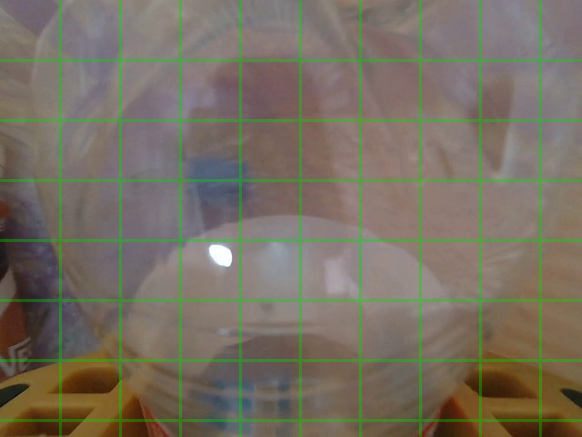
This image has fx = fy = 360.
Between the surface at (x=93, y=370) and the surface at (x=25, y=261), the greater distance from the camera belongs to the surface at (x=25, y=261).
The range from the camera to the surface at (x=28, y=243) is 16.9cm.
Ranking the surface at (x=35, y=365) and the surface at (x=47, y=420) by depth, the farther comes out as the surface at (x=35, y=365).
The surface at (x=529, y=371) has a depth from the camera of 6.9cm.
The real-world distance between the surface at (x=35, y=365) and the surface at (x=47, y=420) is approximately 14.6cm.
